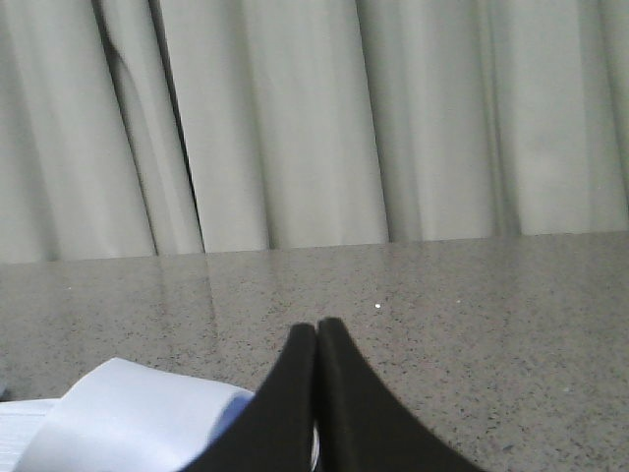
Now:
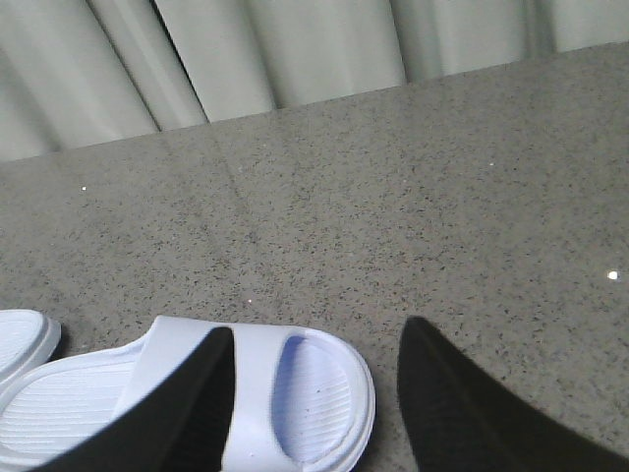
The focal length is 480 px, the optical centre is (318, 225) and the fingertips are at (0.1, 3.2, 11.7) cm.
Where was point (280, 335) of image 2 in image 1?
[227, 392]
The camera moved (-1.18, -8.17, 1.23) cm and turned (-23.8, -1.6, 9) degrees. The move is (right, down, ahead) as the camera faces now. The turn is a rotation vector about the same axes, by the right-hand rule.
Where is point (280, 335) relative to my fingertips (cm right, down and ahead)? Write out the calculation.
Match in image 1: (227, 392)
Lens distortion: small
Corrected for the turn = (227, 392) rotated by (23.8, 1.6, -9) degrees = (256, 197)
Shift in y = 197 - 335 = -138 px
Pixels from centre = 197 - 225 = -28 px
Depth = (focal length · move down - pixels from centre · move ahead) / shift = (480 · (-8.17) - (-28) · 1.23) / (-138) = (-3921.6 - (-34.44)) / (-138) = -3887.16 / (-138) = 28.2 cm
Right of the camera = (x - centre x) · depth / focal length = (280 - 318) · 28.2 / 480 = -2.2 cm
Down from the camera = (y - centre y) · depth / focal length = (335 - 225) · 28.2 / 480 = 6.5 cm
From the fingertips = (right, down, depth) - fingertips = (-2.2, 6.5, 28.2) - (0.1, 3.2, 11.7) = (-2.3, 3.3, 16.5) cm
Between the fingers? no
